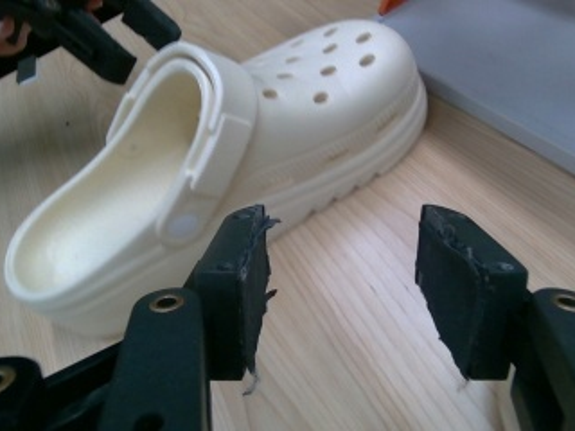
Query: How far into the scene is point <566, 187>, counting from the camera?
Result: 20.6 centimetres
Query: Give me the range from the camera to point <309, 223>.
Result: 23.8 centimetres
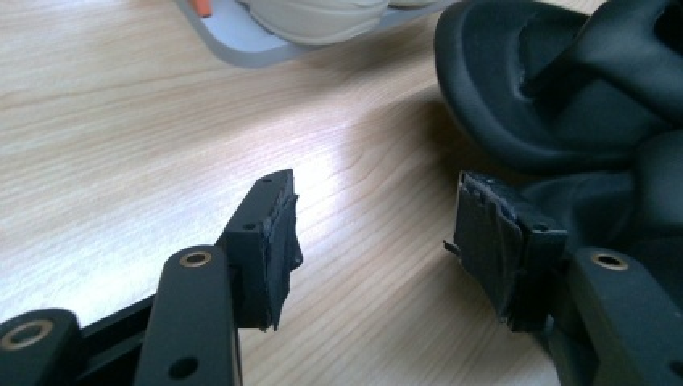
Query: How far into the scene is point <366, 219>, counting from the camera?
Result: 18.8 centimetres
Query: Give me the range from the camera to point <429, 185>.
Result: 21.3 centimetres
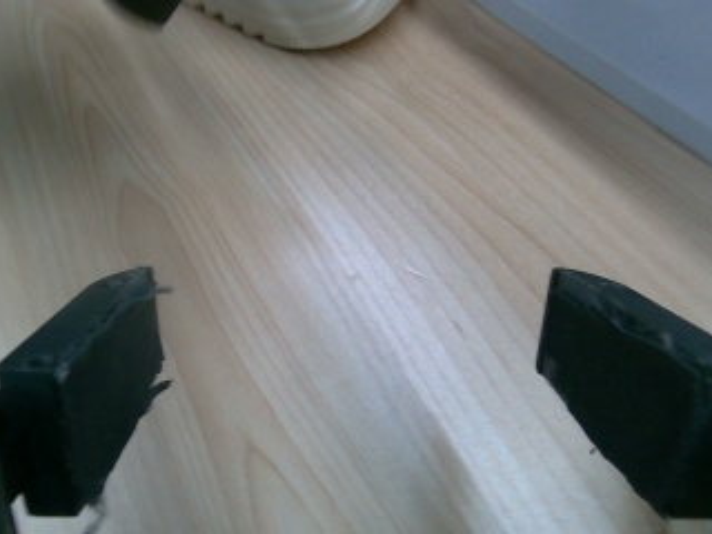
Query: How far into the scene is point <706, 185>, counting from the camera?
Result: 20.1 centimetres
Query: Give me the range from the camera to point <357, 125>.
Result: 22.1 centimetres
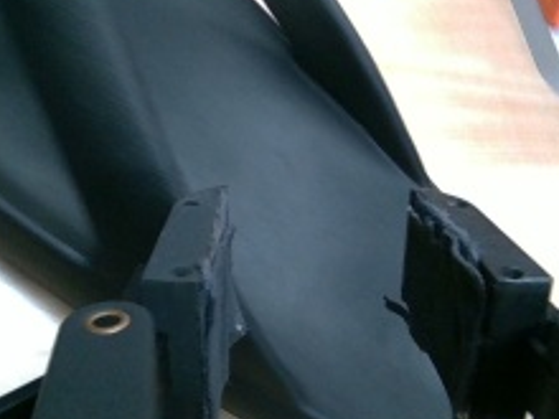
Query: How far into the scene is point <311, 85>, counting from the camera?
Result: 18.8 centimetres
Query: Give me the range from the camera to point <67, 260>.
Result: 13.0 centimetres
